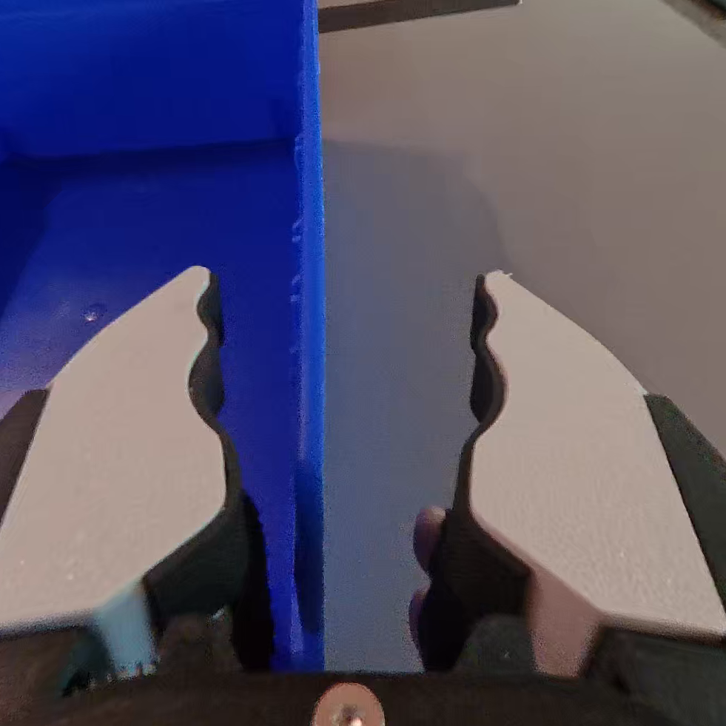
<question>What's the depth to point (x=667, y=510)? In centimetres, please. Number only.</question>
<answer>7.7</answer>
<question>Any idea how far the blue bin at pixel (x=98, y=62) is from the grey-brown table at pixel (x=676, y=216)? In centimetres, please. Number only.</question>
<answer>29.8</answer>
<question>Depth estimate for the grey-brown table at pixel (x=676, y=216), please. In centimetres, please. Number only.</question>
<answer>27.7</answer>
